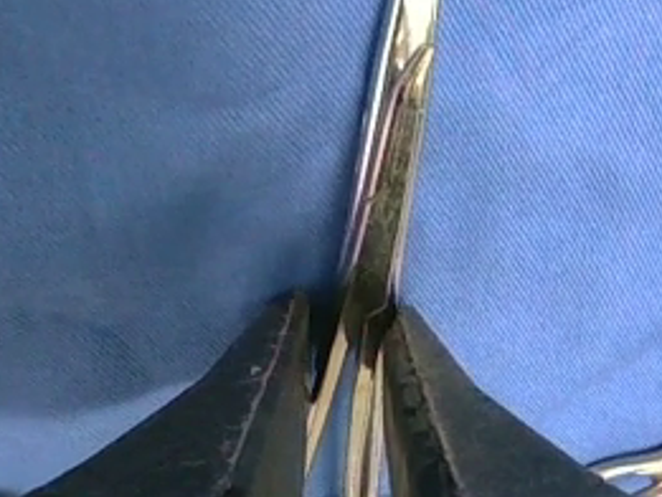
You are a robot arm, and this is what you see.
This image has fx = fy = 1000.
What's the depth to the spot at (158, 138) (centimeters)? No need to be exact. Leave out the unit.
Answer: 12
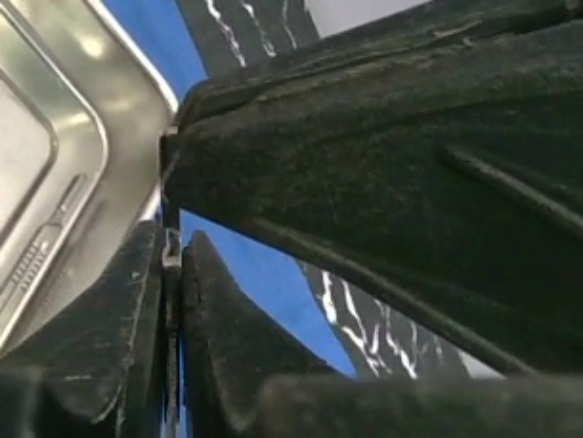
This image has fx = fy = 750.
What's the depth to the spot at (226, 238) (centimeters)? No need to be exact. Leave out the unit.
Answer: 43
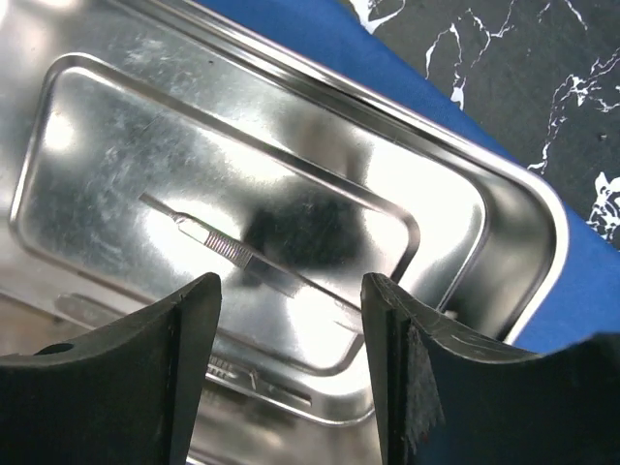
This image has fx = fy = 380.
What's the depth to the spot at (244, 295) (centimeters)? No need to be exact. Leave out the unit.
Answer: 18
